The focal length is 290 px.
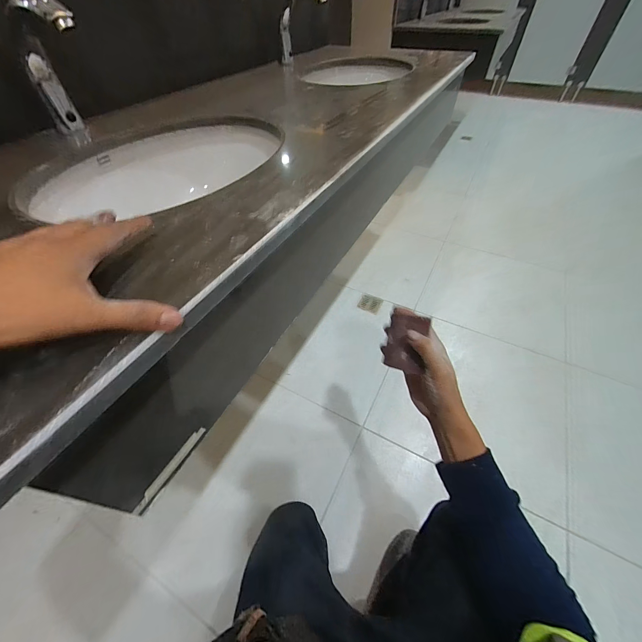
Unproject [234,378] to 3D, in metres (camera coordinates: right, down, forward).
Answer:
(-0.118, 0.077, 0.392)

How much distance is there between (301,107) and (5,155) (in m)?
0.535

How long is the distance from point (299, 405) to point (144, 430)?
795 millimetres

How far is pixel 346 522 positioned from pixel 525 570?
0.576 metres

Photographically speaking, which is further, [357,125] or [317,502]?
[317,502]

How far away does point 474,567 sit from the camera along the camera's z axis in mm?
375

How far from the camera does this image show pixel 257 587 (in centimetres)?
53.8

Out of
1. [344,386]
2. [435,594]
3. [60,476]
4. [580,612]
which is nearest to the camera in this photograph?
[60,476]

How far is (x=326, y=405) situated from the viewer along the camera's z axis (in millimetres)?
1056

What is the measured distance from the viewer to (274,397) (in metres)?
1.052

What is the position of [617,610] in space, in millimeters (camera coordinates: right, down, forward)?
(742, 723, 720)

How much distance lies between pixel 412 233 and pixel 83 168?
76.52 inches

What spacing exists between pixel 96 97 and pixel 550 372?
163.9 centimetres

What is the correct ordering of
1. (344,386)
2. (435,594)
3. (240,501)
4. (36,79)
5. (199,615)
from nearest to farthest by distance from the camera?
(435,594) < (36,79) < (199,615) < (240,501) < (344,386)

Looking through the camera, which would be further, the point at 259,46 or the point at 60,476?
the point at 259,46

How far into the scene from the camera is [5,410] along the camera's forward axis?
186 mm

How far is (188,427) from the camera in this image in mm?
337

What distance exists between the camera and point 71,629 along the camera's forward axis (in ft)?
2.287

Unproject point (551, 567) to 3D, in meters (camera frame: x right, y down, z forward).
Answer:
(0.257, 0.275, 0.322)

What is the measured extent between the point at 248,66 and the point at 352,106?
0.541m

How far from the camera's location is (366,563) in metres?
0.751

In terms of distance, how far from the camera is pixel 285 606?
49.1cm

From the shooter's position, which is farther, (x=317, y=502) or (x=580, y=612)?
(x=317, y=502)
